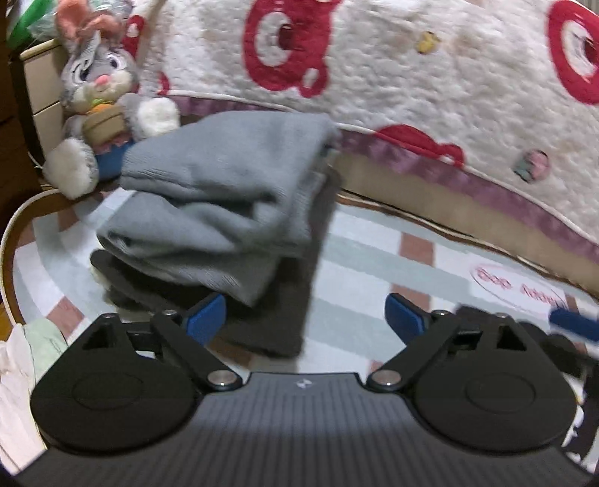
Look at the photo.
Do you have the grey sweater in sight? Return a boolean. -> true
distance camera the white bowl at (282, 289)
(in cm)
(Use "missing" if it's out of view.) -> missing
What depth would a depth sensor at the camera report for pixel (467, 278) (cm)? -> 42.1 centimetres
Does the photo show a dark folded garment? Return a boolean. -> true
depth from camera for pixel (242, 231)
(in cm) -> 19.2 centimetres
